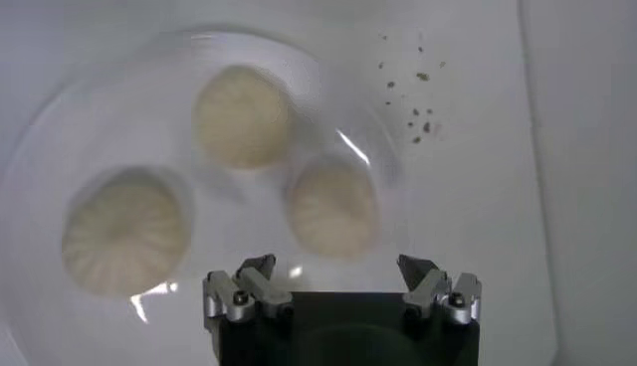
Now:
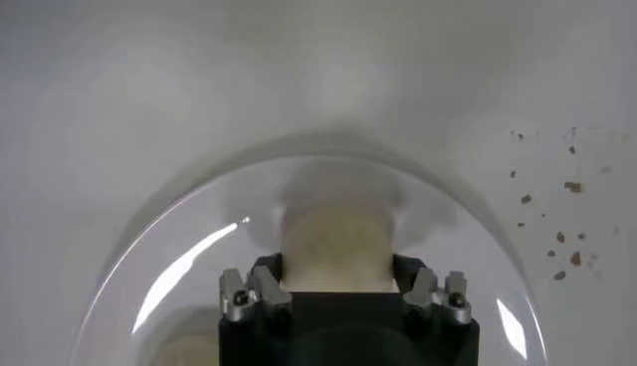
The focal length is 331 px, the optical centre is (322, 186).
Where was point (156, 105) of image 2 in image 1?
out of view
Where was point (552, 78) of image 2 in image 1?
out of view
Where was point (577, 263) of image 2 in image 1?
[427, 131]
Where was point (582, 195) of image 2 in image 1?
[429, 82]
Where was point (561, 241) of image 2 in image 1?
[416, 115]
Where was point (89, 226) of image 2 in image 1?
out of view
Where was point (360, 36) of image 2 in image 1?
out of view
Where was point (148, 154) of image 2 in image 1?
[60, 38]
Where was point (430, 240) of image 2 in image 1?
[321, 110]
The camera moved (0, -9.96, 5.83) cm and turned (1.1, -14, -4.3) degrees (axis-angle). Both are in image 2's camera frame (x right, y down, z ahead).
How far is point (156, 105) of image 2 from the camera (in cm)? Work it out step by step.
Match in image 1: out of view, so can't triangulate
Depth by eye ≈ 24.4 cm
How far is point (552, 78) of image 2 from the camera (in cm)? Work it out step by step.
Match in image 1: out of view, so can't triangulate
Depth by eye ≈ 26.1 cm
